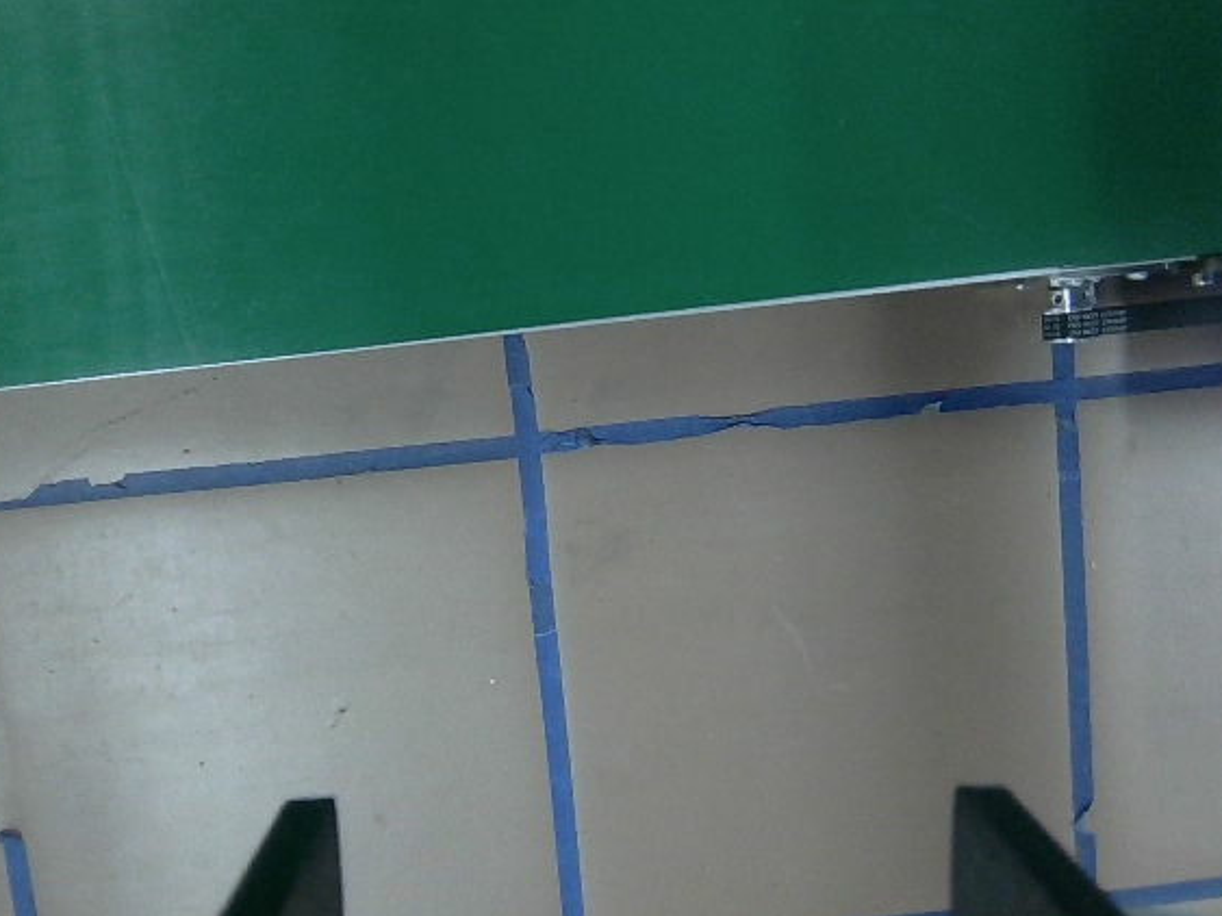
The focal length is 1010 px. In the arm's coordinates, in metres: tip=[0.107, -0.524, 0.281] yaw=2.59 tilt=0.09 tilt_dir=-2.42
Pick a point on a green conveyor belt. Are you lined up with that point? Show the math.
Green conveyor belt: pixel (220, 146)
Spot straight below the gripper: (578, 562)
Error right in the image ≈ -0.126 m
Error up in the image ≈ 0.162 m
Image right, in the arm's axes = (cos(yaw), sin(yaw)) = (cos(2.59), sin(2.59)) = (-0.852, 0.524)
Image up, in the arm's axes = (-sin(yaw), cos(yaw)) = (-0.524, -0.852)
Move = error right × image right + error up × image up = -0.126 × (-0.852, 0.524) + 0.162 × (-0.524, -0.852) = (0.022, -0.204) m
New position = tip + move = (0.107, -0.524) + (0.022, -0.204) = (0.129, -0.728) m
Length of the move = √(0.022² + (-0.204)²) = 0.205 m
Lined up (within 0.02 m)? 0.205 ≥ 0.02, so no
